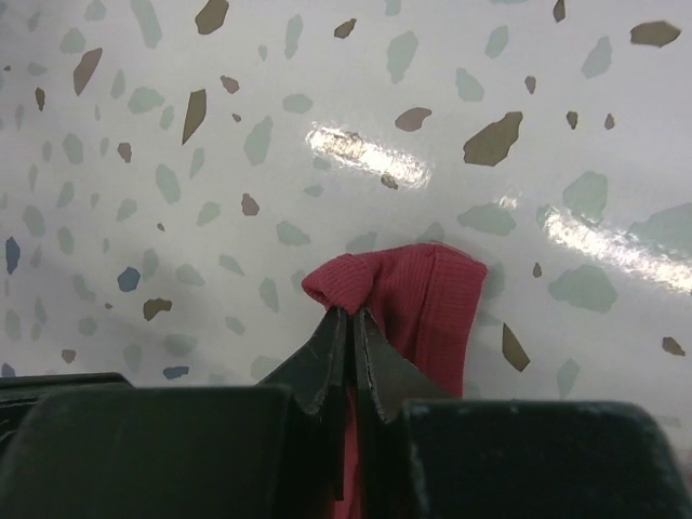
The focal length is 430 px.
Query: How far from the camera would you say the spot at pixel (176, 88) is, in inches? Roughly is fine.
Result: 8 in.
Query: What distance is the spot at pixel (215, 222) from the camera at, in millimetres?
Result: 200 mm.
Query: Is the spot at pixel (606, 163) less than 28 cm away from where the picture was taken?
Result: Yep.
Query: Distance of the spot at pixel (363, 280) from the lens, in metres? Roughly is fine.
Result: 0.15 m.
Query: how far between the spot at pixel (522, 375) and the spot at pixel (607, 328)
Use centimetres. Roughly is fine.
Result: 3 cm.
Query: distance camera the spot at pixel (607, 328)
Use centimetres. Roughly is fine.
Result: 15 cm.
